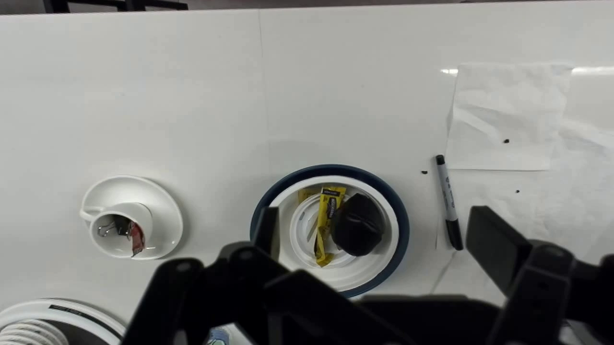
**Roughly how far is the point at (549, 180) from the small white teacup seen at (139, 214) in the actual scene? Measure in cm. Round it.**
Roughly 48cm in a straight line.

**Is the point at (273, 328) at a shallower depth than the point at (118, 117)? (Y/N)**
Y

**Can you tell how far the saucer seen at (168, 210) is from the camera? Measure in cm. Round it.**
The saucer seen at (168, 210) sits about 43cm away.

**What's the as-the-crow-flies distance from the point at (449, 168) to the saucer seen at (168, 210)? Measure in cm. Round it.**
I get 34cm.

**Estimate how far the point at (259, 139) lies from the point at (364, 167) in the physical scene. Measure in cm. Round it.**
~13cm

